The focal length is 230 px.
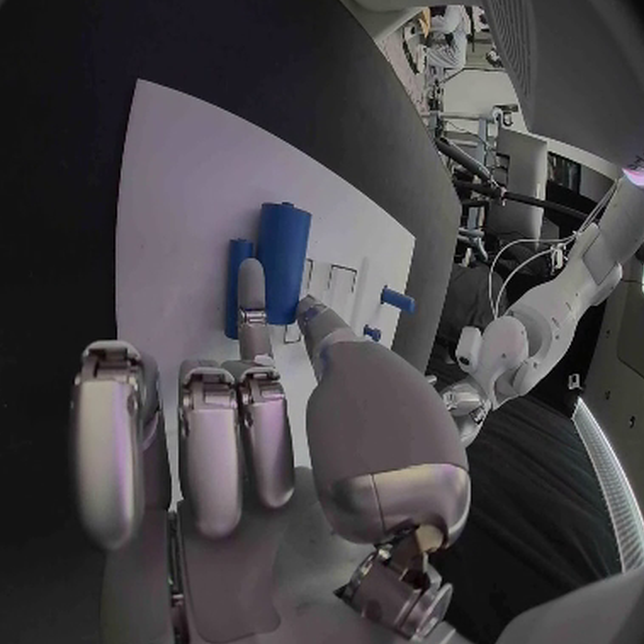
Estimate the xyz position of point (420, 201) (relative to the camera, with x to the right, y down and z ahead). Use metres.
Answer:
(0.171, -0.164, 0.357)

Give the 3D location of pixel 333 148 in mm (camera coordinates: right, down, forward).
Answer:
(13, -121, 180)

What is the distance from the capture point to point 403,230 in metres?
0.318

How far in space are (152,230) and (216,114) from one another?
0.210 ft

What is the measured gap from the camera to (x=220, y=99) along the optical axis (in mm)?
101

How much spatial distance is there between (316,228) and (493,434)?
179.8 cm

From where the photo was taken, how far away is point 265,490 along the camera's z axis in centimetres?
6.9

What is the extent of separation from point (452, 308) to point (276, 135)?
1324 mm

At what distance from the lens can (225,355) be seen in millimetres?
148

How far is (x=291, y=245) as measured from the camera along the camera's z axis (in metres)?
0.131

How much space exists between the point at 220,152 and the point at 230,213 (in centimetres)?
3.0

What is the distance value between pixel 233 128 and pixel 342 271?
140mm

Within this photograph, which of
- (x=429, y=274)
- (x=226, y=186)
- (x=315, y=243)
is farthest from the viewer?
(x=429, y=274)

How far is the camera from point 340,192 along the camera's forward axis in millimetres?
197

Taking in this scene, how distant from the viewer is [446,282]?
652mm

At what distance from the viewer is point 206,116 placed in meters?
0.097

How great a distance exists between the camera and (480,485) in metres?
0.938

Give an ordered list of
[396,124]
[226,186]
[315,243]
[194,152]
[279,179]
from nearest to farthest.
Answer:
[194,152] → [226,186] → [279,179] → [315,243] → [396,124]

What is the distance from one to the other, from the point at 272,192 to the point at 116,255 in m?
0.102

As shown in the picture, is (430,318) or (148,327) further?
(430,318)

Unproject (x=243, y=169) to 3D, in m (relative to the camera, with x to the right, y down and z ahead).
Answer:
(-0.046, -0.076, 0.124)

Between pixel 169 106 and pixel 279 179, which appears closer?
pixel 169 106

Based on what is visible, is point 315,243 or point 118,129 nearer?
point 118,129
